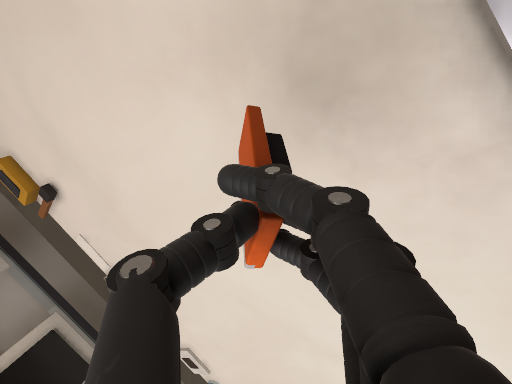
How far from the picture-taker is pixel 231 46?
29.1cm

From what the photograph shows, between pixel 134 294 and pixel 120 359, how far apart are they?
2.0 cm

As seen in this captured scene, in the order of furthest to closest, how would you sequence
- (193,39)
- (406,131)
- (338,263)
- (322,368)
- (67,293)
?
(67,293) → (322,368) → (193,39) → (406,131) → (338,263)

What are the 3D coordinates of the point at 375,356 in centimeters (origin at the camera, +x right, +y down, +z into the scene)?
(2.0, 2.8, 4.1)

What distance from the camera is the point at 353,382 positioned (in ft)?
0.25

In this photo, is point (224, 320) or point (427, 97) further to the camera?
point (224, 320)

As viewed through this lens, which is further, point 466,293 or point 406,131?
point 466,293

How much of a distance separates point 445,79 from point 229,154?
10.26 inches

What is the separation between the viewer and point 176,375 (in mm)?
64

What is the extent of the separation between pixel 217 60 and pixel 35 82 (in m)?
0.44

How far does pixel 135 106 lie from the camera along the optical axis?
15.91 inches

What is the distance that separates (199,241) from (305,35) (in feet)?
0.81

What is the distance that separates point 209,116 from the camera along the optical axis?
0.35 metres

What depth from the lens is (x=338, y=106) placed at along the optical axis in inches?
10.69

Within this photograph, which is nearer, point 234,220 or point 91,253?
point 234,220

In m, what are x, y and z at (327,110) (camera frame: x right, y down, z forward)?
(0.081, -0.092, 0.279)

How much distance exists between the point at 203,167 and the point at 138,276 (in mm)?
330

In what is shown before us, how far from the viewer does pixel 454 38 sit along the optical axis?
20.8cm

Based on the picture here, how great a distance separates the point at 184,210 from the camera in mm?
480

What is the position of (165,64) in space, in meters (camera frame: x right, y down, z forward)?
(-0.126, -0.177, 0.342)

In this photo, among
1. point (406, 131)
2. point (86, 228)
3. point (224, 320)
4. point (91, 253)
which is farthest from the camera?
point (91, 253)

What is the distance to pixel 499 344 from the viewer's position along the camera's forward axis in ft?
1.06

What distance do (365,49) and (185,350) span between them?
0.95 m
